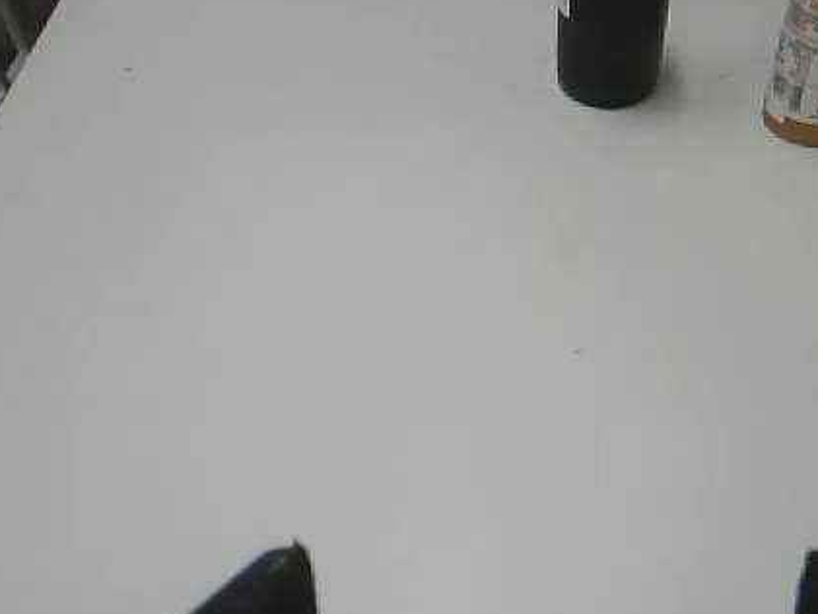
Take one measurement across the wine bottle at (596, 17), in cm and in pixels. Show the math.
Real span ≈ 5.8 cm
Edges: (558, 16), (665, 19)
Span in the image = √((665 - 558)² + (19 - 16)²) = 107 px
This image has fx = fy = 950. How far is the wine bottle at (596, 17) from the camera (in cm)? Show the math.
Depth = focal length · real span / span in the image = 950 · 5.8 / 107 = 51.5 cm
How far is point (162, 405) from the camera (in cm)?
41.1
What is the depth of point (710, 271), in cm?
46.9
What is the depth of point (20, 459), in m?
0.39
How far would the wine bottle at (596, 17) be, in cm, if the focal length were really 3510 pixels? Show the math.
Depth = focal length · real span / span in the image = 3510 · 5.8 / 107 = 190.3 cm
